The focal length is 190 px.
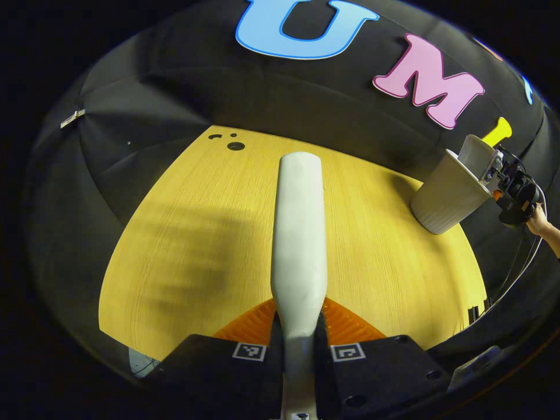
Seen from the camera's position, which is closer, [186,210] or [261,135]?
[186,210]

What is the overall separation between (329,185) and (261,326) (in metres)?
0.466

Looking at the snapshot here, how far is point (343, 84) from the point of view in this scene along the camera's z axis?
0.401 metres

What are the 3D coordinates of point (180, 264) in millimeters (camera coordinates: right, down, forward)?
(-175, 105, 279)

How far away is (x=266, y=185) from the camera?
0.456m

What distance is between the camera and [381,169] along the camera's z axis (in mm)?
656

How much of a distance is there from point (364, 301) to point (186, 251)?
34.5cm

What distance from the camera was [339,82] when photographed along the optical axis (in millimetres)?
397

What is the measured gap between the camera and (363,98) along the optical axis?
1.399 feet

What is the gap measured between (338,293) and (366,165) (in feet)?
1.835

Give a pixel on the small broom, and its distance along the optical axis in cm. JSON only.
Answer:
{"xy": [299, 234], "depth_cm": 11.3}

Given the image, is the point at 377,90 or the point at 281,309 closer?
the point at 281,309

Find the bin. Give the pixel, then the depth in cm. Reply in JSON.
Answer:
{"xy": [445, 196], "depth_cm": 38.1}

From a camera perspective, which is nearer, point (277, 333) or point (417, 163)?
point (277, 333)

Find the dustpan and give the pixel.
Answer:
(478, 154)

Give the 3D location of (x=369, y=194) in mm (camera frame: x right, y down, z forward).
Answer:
(272, -55, 520)

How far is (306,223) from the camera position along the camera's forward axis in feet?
0.384

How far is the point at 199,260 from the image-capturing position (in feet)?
0.962

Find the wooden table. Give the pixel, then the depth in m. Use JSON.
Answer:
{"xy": [203, 234], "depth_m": 0.330}

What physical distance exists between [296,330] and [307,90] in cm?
60.2

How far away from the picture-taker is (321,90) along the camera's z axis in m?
0.434
